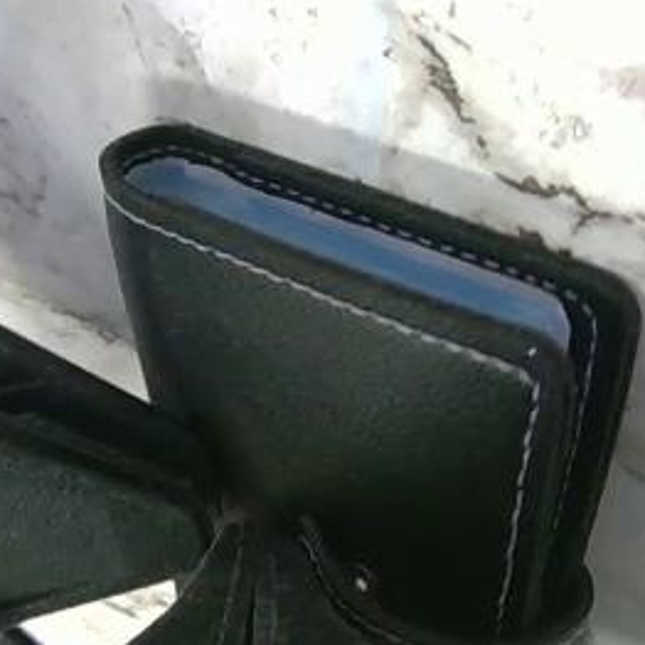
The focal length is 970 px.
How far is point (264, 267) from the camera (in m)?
0.113
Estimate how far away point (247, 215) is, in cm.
12.3
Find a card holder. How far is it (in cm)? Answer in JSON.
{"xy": [397, 375], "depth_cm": 10.7}
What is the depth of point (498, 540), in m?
0.110
